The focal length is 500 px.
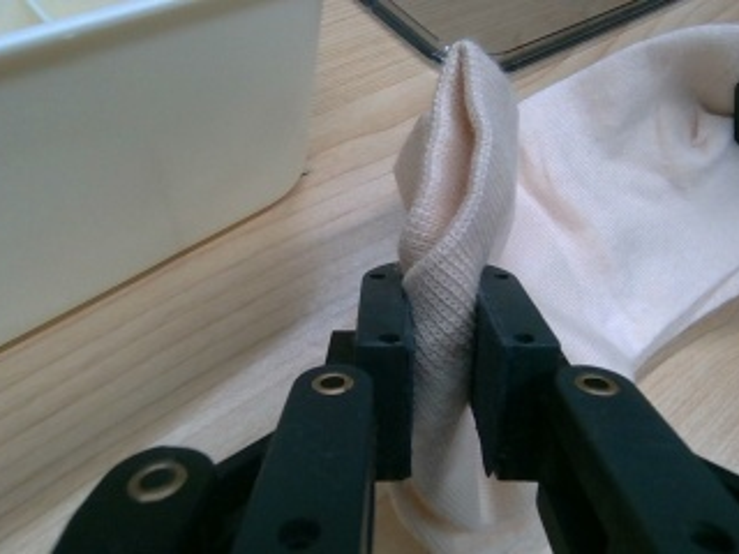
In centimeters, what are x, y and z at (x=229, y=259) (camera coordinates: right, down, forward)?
(-4.2, -0.5, 15.2)

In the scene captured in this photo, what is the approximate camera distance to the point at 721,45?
14.1 cm

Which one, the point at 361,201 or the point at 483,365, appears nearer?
the point at 483,365

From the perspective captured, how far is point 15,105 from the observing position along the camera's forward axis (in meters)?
0.08

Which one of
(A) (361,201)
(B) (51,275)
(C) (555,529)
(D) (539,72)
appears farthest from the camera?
(D) (539,72)

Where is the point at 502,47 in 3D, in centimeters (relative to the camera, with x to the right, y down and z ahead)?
(6.2, -10.7, 23.0)

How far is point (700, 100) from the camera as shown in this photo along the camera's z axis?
0.16m

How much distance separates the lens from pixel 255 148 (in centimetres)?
13.5

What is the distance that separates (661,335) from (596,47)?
0.16m

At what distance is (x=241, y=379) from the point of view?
0.13m

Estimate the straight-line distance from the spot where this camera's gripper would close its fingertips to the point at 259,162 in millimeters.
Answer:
65

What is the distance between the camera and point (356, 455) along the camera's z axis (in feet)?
0.19

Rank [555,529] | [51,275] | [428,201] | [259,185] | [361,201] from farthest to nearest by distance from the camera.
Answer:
[361,201] → [259,185] → [51,275] → [428,201] → [555,529]

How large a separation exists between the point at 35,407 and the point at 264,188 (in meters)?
0.08

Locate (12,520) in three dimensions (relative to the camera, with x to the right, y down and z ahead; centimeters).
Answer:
(-7.8, 5.3, 11.1)

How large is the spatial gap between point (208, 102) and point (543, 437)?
9.5cm

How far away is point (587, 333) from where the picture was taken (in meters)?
0.13

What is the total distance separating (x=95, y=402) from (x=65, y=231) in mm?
44

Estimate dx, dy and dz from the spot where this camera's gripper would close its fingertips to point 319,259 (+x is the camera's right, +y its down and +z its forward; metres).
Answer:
(-0.029, -0.013, 0.044)

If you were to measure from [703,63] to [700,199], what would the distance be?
0.04 m

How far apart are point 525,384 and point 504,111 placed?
5.7 cm

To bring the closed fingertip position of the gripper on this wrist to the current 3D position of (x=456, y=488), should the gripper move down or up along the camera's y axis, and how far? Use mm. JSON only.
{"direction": "down", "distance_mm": 32}

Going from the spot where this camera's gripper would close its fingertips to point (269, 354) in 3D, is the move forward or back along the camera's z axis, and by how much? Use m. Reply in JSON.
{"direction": "forward", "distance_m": 0.025}

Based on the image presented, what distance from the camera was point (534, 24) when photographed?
0.24 meters

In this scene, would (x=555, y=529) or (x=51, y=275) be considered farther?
(x=51, y=275)

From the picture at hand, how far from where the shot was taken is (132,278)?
0.476ft
